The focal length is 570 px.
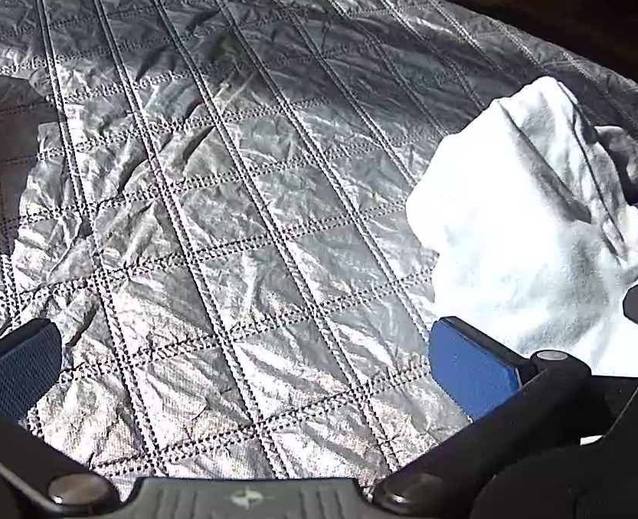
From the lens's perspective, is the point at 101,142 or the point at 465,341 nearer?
the point at 465,341

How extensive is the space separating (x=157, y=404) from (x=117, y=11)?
1.090 feet

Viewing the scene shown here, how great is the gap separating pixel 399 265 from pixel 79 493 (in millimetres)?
273

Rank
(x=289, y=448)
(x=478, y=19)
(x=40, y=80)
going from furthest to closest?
(x=478, y=19) > (x=40, y=80) > (x=289, y=448)

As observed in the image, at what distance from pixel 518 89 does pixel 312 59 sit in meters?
0.175

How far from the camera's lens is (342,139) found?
1.219ft

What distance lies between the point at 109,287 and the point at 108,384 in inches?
2.14

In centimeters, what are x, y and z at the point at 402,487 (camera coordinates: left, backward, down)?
(-1.1, -6.6, 2.8)

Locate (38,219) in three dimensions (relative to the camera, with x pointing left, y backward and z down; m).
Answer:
(0.156, -0.291, -0.020)

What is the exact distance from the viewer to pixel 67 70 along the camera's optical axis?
14.43 inches

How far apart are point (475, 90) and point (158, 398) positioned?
33.1 centimetres

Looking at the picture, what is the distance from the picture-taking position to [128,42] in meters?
0.397

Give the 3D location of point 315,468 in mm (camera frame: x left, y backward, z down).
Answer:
(0, -250, 96)

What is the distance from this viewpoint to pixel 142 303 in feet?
0.909

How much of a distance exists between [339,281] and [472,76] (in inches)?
9.18

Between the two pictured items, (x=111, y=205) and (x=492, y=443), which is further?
(x=111, y=205)

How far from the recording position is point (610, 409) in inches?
3.49

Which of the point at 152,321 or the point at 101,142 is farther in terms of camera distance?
the point at 101,142

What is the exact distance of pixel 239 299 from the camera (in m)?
0.291

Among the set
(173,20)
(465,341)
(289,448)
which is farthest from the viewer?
(173,20)

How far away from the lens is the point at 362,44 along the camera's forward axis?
1.418ft

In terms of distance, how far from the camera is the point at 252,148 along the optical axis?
1.158ft

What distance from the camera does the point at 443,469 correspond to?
0.229 ft
